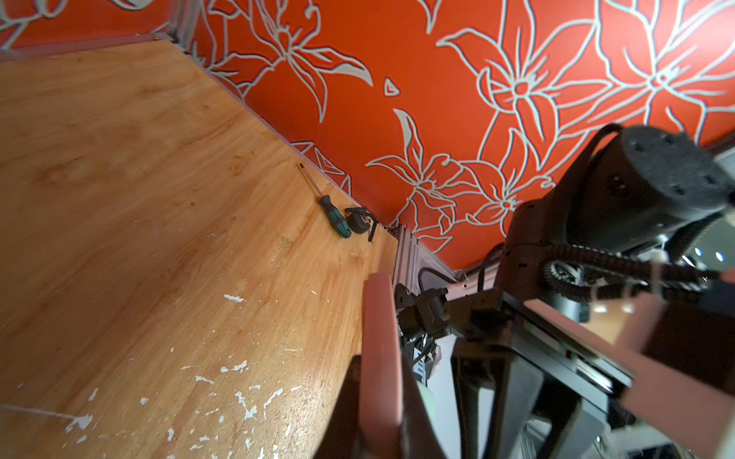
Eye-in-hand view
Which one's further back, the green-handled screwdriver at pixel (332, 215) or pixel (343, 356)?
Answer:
The green-handled screwdriver at pixel (332, 215)
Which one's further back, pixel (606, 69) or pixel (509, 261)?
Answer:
Pixel (606, 69)
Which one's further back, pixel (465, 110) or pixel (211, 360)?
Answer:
Pixel (465, 110)
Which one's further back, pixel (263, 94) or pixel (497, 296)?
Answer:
Pixel (263, 94)
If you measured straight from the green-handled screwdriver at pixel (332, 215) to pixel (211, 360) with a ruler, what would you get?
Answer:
0.342 m
